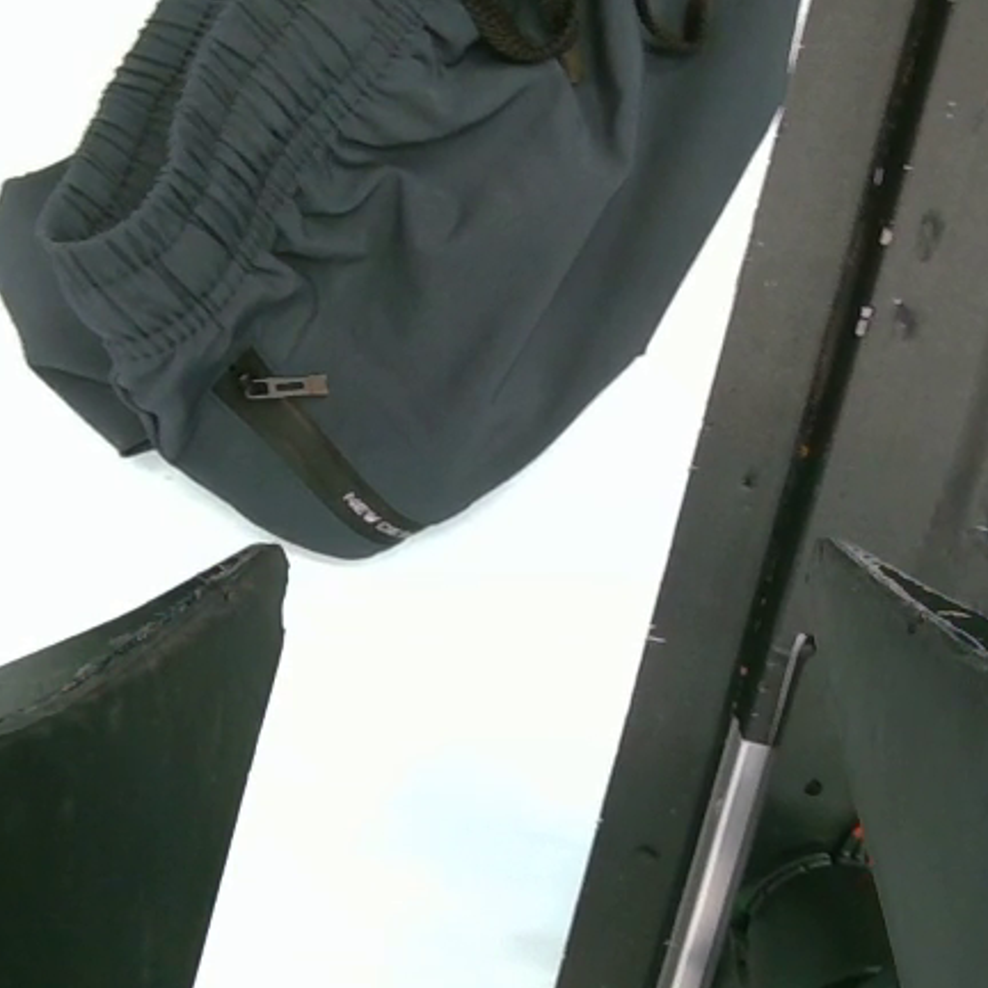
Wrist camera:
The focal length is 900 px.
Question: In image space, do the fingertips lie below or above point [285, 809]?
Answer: Above

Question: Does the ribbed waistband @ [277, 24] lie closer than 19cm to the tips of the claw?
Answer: Yes

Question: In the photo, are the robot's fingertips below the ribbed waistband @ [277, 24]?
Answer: Yes

